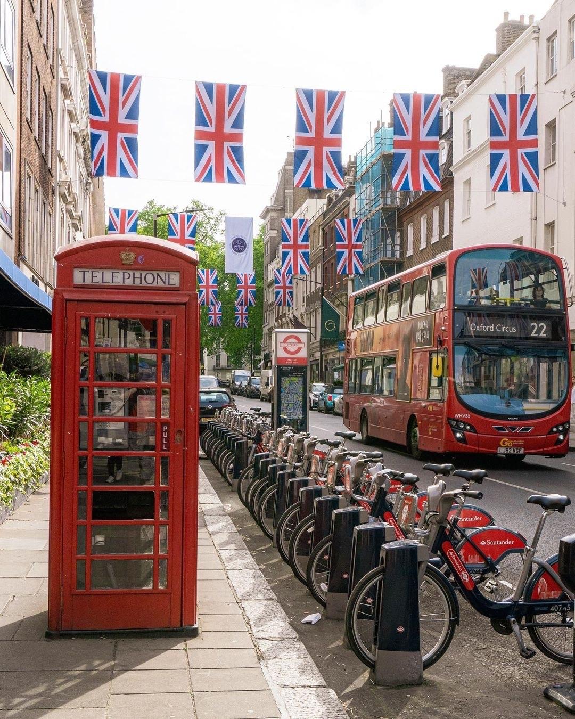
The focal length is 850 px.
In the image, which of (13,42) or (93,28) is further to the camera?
(93,28)

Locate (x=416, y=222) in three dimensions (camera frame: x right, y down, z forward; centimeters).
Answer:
(679, -721, 4478)

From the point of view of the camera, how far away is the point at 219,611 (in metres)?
5.74

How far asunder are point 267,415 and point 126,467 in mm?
8950

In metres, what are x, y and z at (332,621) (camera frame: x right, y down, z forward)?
(0.31, 1.82, 5.90)

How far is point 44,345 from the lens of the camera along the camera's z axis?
93.8 ft

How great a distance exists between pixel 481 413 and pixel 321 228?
53273 millimetres

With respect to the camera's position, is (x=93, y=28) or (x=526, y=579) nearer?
(x=526, y=579)

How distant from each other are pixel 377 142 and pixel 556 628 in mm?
47651

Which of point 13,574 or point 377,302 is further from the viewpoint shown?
point 377,302

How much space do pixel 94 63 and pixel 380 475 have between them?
6022 cm

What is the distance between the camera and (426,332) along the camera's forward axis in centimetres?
1725

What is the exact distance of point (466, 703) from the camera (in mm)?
4457

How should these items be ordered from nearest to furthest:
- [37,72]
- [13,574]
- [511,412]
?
[13,574] < [511,412] < [37,72]

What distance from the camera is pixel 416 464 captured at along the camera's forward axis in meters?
17.0

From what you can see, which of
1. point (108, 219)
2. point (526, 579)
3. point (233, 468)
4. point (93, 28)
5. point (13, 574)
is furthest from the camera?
point (93, 28)

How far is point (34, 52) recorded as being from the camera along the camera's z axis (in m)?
24.8

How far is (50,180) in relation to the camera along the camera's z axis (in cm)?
2966

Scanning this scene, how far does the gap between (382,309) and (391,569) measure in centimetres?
1690

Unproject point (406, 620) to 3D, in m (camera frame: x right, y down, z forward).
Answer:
(0.64, 1.41, 4.57)

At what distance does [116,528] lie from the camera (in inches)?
204

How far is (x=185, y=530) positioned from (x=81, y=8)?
1632 inches

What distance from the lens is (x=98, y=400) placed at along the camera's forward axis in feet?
16.9
